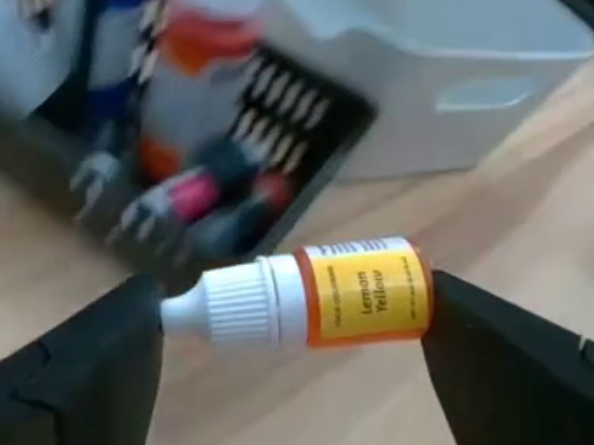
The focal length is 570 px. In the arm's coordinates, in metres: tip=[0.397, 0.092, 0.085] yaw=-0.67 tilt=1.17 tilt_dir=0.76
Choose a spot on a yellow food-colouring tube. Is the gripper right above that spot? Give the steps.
Yellow food-colouring tube: at (318, 298)
Where the gripper would land: (295, 300)
Offset right in the image ≈ -0.001 m
Offset up in the image ≈ -0.008 m
Image right, in the arm's axes = (cos(yaw), sin(yaw)) = (cos(-0.67), sin(-0.67)) = (0.784, -0.621)
Image up, in the arm's axes = (-sin(yaw), cos(yaw)) = (0.621, 0.784)
Move = offset right × image right + offset up × image up = -0.001 × (0.784, -0.621) + (-0.008) × (0.621, 0.784) = (-0.006, -0.006) m
Target = tip + move = (0.397, 0.092) + (-0.006, -0.006) = (0.391, 0.086) m
Length of the move = √((-0.006)² + (-0.006)²) = 0.008 m
Lined up (within 0.02 m)? 0.008 < 0.02, so yes
